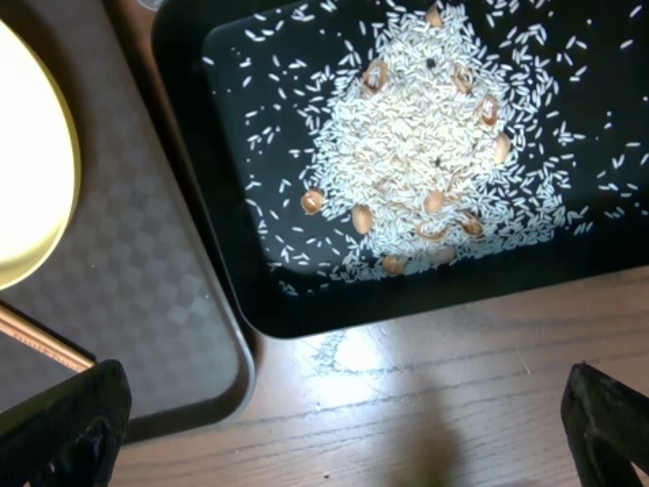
The scene depth at point <509, 132> is 0.243 m.
The scene depth at point <38, 461> is 0.069 m.
The scene depth at point <8, 48> is 0.258 m.
The scene depth at point <577, 101> is 0.235 m.
